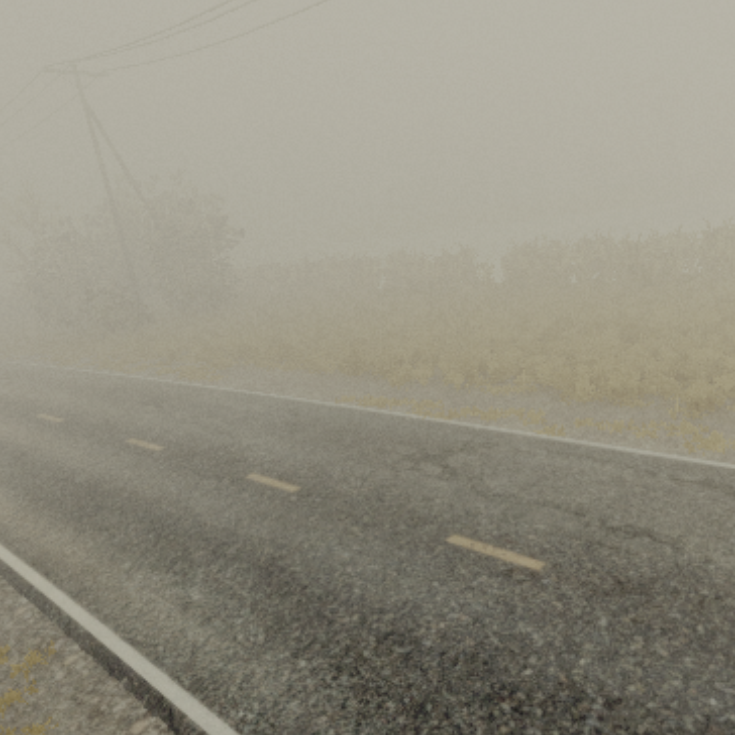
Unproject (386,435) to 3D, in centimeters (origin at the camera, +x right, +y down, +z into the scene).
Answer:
(43, 139, 1286)

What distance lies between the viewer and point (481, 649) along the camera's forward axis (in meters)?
6.14

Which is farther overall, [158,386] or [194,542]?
[158,386]

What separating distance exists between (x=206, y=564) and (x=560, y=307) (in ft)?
48.9

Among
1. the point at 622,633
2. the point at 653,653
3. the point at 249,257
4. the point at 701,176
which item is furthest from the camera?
the point at 249,257

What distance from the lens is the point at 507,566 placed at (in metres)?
7.41

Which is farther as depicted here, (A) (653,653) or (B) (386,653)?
(B) (386,653)

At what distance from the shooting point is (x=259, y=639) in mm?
7296

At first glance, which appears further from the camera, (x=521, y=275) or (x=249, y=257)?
(x=249, y=257)

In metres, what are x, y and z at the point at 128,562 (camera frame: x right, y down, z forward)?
(-3.53, 2.97, 9.95)

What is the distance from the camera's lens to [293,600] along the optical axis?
7851 millimetres

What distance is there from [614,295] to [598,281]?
391 cm

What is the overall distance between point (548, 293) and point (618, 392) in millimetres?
11299

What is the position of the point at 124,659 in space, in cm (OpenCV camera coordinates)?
(-284, 347, 766)

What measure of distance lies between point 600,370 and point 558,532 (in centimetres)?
651

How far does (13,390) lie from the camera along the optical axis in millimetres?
24911

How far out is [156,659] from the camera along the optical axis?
748 centimetres

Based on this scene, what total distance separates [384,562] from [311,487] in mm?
3075

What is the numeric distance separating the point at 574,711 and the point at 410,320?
18938mm

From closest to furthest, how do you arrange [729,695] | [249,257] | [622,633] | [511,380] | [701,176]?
1. [729,695]
2. [622,633]
3. [511,380]
4. [701,176]
5. [249,257]

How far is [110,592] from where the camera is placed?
9.23m

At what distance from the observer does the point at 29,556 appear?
436 inches
